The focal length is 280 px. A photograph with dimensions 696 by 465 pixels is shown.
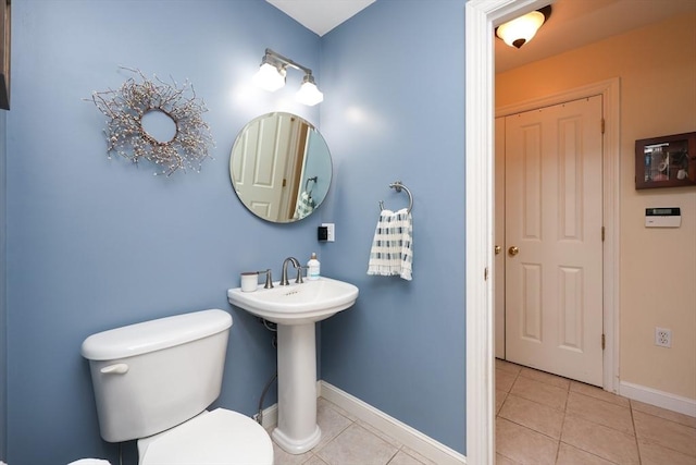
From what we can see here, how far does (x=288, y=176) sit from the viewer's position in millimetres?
1670

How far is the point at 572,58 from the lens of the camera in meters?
2.02

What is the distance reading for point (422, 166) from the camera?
1376 mm

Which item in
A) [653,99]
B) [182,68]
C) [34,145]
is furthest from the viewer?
[653,99]

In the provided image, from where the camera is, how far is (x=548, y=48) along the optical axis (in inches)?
78.4

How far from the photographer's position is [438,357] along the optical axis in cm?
134

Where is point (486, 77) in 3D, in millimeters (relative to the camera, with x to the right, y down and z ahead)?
(583, -650, 1178)

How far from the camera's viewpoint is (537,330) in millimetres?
2191

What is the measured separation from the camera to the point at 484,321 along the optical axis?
3.94 feet

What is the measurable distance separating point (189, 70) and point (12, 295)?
3.57 feet

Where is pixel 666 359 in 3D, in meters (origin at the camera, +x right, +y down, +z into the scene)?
(1.95, 0.78, 1.71)

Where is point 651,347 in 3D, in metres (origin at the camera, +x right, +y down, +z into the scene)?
(1.91, 0.72, 1.76)

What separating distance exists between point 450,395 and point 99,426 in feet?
4.68

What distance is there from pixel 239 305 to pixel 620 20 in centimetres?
276

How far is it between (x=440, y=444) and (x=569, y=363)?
140 centimetres

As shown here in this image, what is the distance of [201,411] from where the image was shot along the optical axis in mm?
1106

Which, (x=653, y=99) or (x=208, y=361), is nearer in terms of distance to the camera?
(x=208, y=361)

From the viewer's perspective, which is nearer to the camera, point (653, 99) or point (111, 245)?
point (111, 245)

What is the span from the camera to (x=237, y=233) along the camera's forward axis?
1468mm

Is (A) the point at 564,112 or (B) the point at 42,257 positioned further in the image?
(A) the point at 564,112

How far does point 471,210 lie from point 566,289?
4.81 feet

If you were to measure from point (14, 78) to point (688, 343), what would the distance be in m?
3.38

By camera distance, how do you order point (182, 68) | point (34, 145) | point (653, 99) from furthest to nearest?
point (653, 99) > point (182, 68) > point (34, 145)
